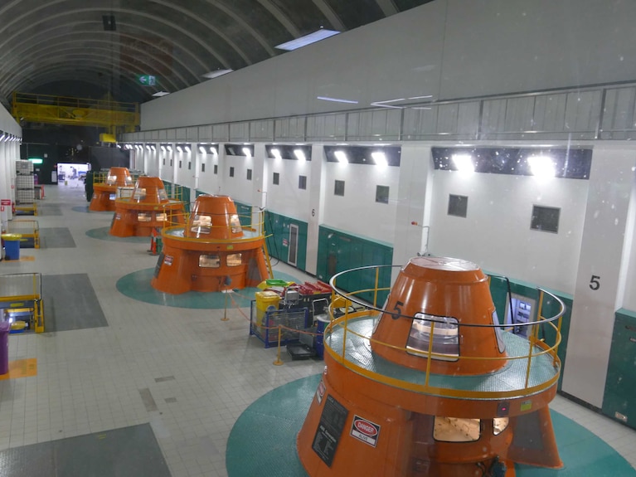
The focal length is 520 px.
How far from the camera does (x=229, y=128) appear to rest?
77.2ft

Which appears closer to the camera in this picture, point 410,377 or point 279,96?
point 410,377

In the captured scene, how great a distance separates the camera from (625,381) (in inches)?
309

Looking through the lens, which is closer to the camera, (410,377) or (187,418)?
(410,377)

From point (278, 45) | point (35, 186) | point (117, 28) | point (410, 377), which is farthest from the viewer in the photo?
point (35, 186)

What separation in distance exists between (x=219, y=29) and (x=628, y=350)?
19704mm

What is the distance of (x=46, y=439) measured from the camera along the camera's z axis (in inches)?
265

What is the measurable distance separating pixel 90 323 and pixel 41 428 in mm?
4476

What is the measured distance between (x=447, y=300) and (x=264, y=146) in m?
14.5

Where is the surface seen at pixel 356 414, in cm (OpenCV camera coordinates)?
(44, 198, 587)

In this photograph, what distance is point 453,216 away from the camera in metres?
11.5

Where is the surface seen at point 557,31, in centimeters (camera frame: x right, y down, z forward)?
(411, -354, 901)

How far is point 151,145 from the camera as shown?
133 ft

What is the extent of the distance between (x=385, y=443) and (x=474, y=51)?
8349 mm

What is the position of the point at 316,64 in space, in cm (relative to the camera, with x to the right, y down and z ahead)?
(-6, -558, 1670)

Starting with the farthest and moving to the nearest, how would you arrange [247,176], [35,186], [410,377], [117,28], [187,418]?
1. [35,186]
2. [117,28]
3. [247,176]
4. [187,418]
5. [410,377]

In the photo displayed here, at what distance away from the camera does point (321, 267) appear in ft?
51.6

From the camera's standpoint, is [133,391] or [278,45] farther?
[278,45]

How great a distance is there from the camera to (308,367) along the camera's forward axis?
9436 millimetres

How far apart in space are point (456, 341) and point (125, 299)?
9588 mm

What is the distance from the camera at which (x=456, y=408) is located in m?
5.42

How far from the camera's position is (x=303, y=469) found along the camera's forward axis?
20.8 ft

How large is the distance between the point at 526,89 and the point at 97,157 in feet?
140
